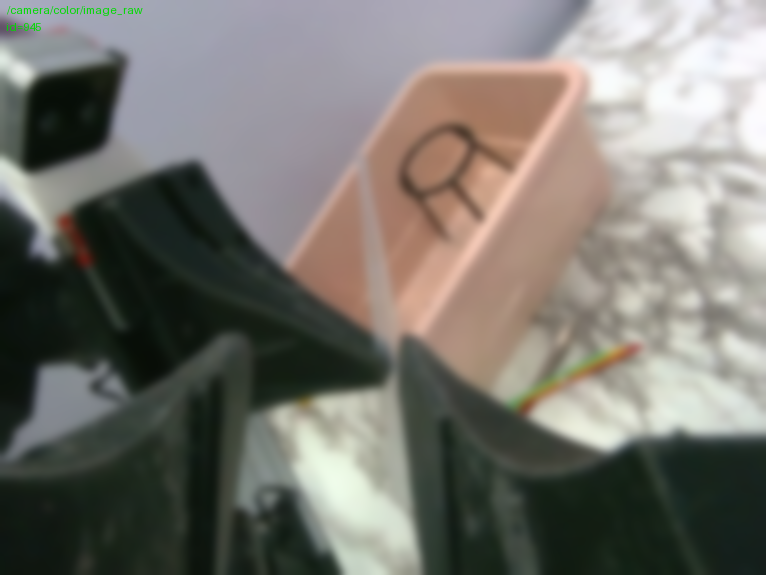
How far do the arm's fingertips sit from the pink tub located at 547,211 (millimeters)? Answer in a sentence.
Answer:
It measures 352 millimetres.
